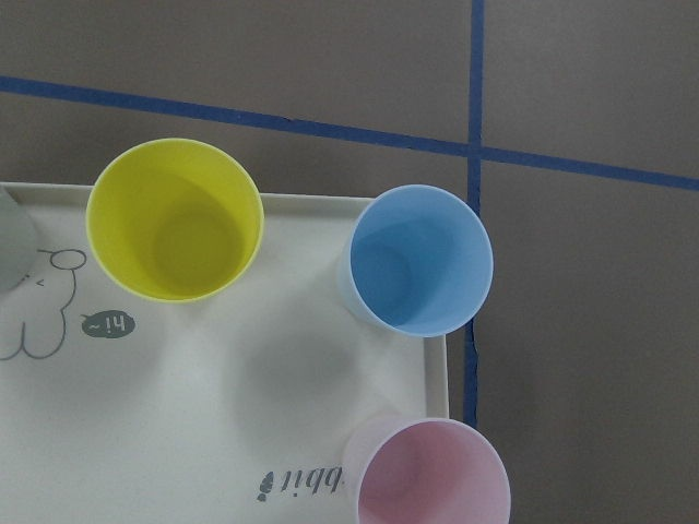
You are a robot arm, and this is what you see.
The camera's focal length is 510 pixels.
Query: Which object has the greater depth, point (121,391) or point (519,329)?
Result: Point (519,329).
Query: What's the as-the-crow-flies distance from the small dark badge near (108,324) to point (142,180)?
Result: Roughly 9.4 cm.
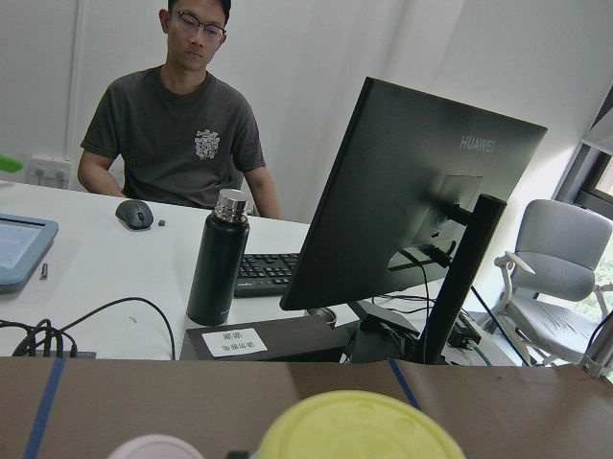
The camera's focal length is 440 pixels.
Query: Which object has the greater depth, point (58,114) or point (461,219)?
Result: Point (58,114).
Query: What's the as-the-crow-flies distance from point (535,382) to the dark bottle near (220,260)?
Result: Roughly 51.0 cm.
